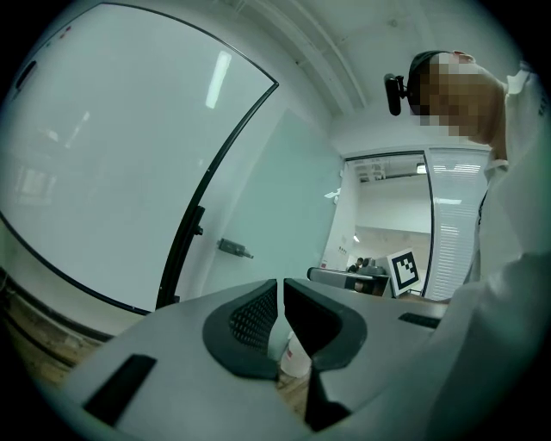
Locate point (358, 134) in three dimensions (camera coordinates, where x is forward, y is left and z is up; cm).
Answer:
(131.8, -102.8, 106.2)

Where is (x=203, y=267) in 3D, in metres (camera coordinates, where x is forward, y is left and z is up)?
(0.705, 0.449, -0.298)

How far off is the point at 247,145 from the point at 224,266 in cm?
83.5

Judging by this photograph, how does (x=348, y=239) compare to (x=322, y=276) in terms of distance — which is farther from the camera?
(x=348, y=239)

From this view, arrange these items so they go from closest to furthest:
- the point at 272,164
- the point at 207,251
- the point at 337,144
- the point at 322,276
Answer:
the point at 322,276 → the point at 207,251 → the point at 272,164 → the point at 337,144

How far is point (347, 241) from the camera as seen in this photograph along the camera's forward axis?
7.768ft

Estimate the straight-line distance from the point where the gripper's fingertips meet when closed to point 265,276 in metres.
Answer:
0.879

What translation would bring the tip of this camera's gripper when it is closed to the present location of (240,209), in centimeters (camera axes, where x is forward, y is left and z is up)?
(69.9, 24.1, 11.1)

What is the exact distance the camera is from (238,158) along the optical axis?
0.816m

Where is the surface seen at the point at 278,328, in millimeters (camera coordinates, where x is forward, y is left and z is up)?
(997, -12, -1023)

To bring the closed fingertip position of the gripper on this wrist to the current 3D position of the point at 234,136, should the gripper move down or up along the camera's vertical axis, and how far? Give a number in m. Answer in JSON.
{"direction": "up", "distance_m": 0.287}

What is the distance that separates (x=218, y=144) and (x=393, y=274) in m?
0.978

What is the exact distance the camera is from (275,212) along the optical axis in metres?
0.916

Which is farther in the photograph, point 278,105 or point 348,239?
point 348,239

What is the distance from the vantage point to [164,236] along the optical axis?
1.876 feet

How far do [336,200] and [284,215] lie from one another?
637 millimetres

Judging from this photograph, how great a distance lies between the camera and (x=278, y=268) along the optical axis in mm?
951

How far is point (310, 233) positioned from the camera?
3.553ft

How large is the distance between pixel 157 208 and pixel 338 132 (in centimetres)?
215.4

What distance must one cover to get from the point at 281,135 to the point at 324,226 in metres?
0.868

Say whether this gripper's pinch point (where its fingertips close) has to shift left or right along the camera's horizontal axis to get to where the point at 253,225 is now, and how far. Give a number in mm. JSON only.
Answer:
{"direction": "left", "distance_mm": 164}

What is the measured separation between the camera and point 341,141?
146.0 centimetres

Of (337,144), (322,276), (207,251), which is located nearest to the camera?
(322,276)

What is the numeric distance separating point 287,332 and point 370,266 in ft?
4.126

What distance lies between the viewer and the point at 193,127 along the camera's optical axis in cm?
61.0

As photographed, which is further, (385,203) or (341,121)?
(385,203)

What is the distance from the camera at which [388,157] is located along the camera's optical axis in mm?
1035
